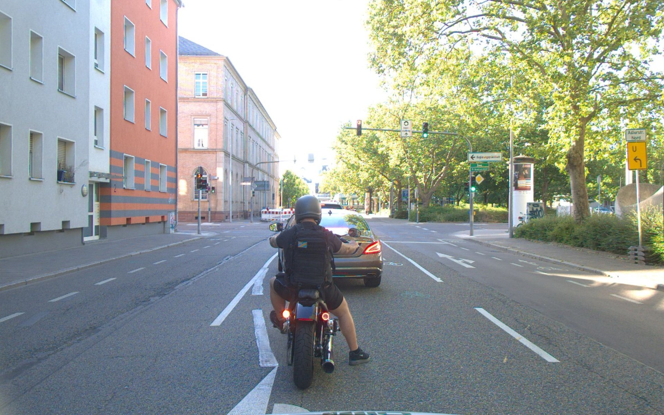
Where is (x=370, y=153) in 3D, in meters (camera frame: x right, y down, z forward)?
(4.10, -5.99, 69.81)

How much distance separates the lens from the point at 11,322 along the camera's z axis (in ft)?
25.2

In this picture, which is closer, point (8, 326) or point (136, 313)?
point (8, 326)

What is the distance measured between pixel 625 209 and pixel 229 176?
126 ft

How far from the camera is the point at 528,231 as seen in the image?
25.0 metres

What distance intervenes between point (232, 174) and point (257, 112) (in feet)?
57.1

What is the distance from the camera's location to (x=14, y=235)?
15.3m

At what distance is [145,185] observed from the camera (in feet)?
84.8

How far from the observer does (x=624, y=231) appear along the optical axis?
16747 millimetres

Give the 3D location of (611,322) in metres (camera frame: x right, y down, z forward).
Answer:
(3.82, 1.56, 7.76)

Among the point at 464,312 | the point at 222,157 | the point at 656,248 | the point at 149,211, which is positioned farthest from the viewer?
the point at 222,157

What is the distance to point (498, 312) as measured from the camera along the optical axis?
27.0ft

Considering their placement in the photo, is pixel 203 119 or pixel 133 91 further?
pixel 203 119

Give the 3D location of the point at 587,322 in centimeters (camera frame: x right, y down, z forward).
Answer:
(343, 155, 767)

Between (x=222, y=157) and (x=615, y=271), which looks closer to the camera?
(x=615, y=271)

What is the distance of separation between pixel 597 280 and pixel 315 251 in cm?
971

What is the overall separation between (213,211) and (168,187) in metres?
18.6

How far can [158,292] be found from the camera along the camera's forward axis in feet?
33.7

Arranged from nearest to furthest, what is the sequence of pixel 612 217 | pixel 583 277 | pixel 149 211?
pixel 583 277 < pixel 612 217 < pixel 149 211

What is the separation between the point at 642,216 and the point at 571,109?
5.62 metres

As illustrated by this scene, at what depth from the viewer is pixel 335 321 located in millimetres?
4641

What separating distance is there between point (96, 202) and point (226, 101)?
28.4 meters

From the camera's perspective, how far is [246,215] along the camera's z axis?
60.5 m
